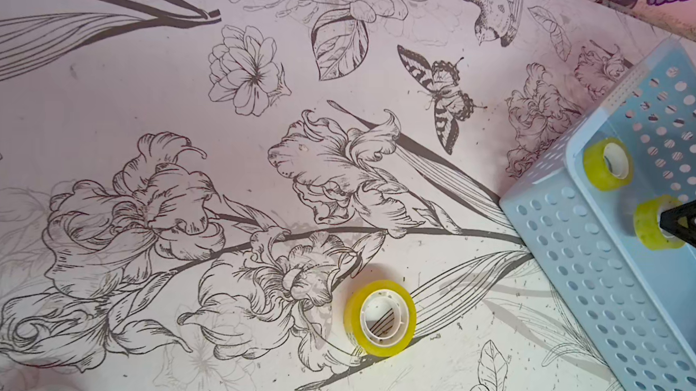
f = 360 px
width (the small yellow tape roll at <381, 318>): 47 mm
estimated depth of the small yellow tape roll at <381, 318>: 255 mm
